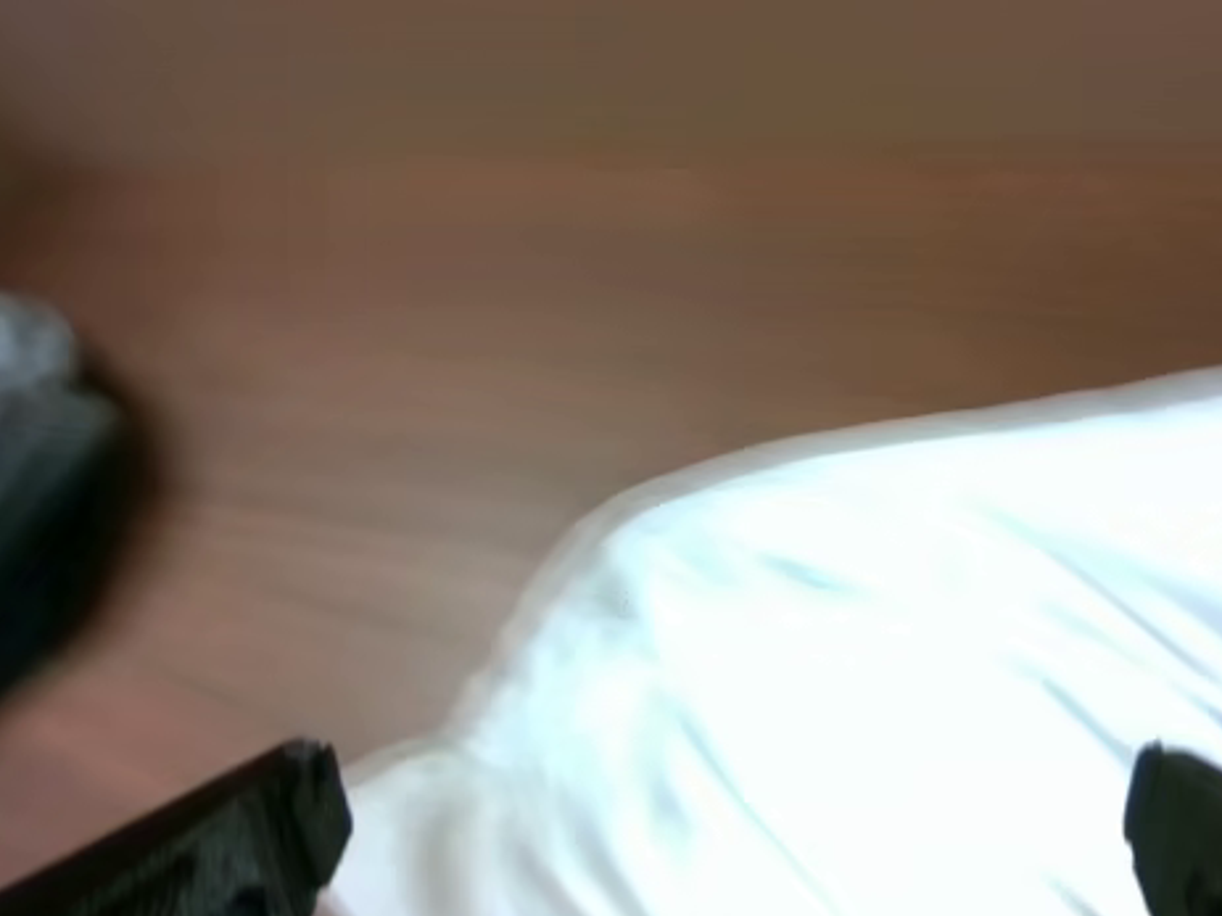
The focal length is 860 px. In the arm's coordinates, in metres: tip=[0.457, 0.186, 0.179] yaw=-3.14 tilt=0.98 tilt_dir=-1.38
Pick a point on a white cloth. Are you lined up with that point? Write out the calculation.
White cloth: pixel (859, 648)
Going straight down, the gripper lands at: (908, 904)
Gap right in the picture ≈ -0.010 m
Gap up in the picture ≈ 0.080 m
Picture right, in the arm's axes = (cos(yaw), sin(yaw)) = (cos(-3.14), sin(-3.14)) = (-1.000, -0.002)
Picture up, in the arm's axes = (-sin(yaw), cos(yaw)) = (0.002, -1.000)
Move = gap right × picture right + gap up × picture up = -0.010 × (-1.000, -0.002) + 0.080 × (0.002, -1.000) = (0.010, -0.080) m
Goal = tip + move = (0.457, 0.186) + (0.010, -0.080) = (0.467, 0.106) m
Length of the move = √(0.010² + (-0.080)²) = 0.081 m
Lined up (within 0.02 m)? 0.081 ≥ 0.02, so no
